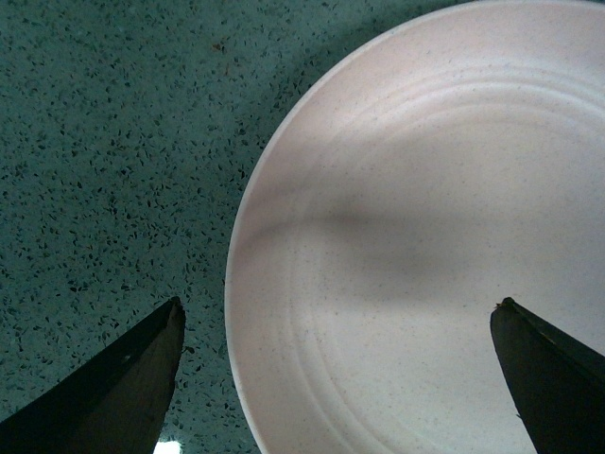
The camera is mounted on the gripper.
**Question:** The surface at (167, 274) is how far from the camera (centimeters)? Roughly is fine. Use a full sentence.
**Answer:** Measured from the camera, the surface at (167, 274) is 16 cm away.

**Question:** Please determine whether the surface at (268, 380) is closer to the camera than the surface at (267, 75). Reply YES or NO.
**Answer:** YES

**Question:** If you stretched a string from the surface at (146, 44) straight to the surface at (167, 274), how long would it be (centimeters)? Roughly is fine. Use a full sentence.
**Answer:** Between the surface at (146, 44) and the surface at (167, 274), the distance is 10 cm.

